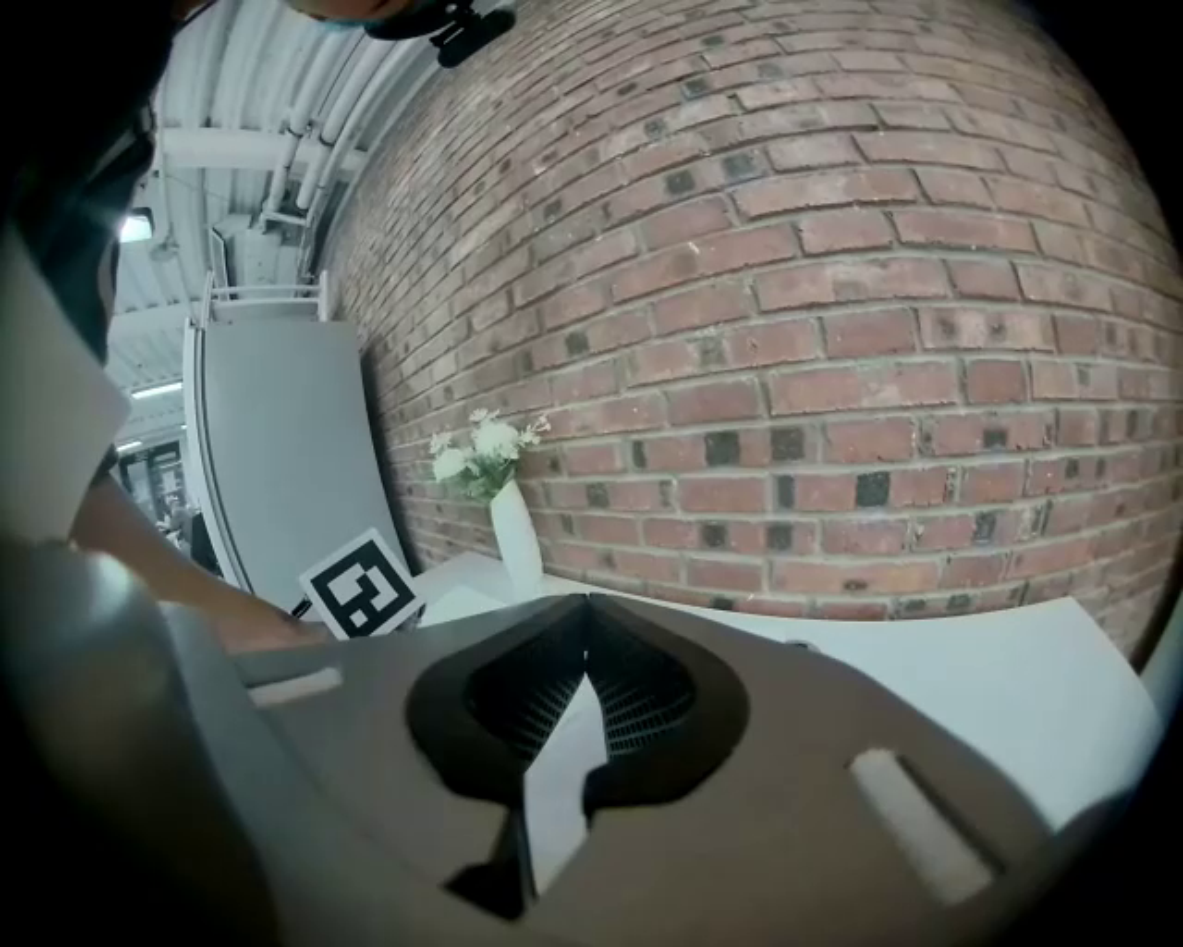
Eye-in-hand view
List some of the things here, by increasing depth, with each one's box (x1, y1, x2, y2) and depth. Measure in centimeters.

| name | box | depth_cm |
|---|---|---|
| black white marker board | [299, 529, 423, 640] | 14.1 |
| white flower bouquet | [429, 409, 549, 503] | 42.2 |
| white vase | [490, 479, 543, 601] | 48.7 |

